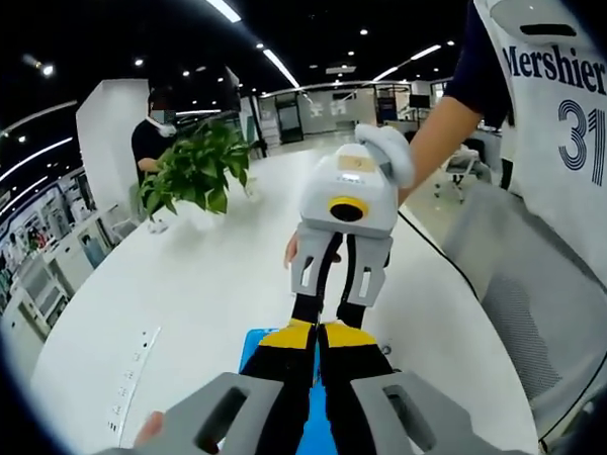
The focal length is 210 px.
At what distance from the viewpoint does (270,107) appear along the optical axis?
536.2cm

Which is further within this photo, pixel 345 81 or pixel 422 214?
pixel 345 81

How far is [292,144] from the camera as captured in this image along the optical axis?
563.4cm

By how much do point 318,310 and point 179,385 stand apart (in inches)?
10.31

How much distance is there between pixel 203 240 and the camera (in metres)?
0.60

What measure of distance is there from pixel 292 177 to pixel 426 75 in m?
6.07

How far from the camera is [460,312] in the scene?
0.24m

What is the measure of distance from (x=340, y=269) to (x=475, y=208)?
29.8 centimetres

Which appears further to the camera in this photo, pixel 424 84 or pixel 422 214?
pixel 424 84

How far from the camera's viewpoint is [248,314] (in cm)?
33.2

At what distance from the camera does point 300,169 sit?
114.3 cm

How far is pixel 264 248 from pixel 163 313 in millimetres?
288

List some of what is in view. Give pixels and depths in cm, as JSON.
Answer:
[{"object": "potted plant", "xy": [195, 166], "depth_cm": 49.4}]

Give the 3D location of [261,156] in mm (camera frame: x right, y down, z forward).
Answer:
(-379, -637, 1808)

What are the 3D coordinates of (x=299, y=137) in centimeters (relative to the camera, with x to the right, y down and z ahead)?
(-11.9, -257.6, 568.6)

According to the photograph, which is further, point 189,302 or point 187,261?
point 187,261

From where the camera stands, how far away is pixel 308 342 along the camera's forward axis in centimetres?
9.2

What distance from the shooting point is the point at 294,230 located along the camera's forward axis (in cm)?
56.1
